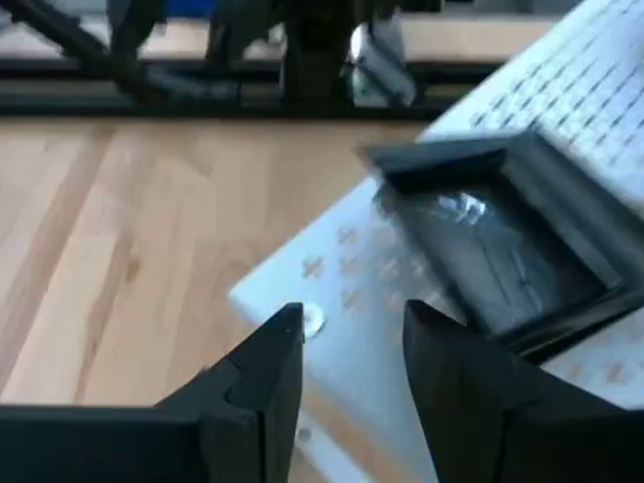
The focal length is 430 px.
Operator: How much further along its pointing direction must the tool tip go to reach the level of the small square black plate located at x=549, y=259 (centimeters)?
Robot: 1.4 cm
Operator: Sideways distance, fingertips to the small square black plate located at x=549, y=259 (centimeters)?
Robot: right by 5.6 cm
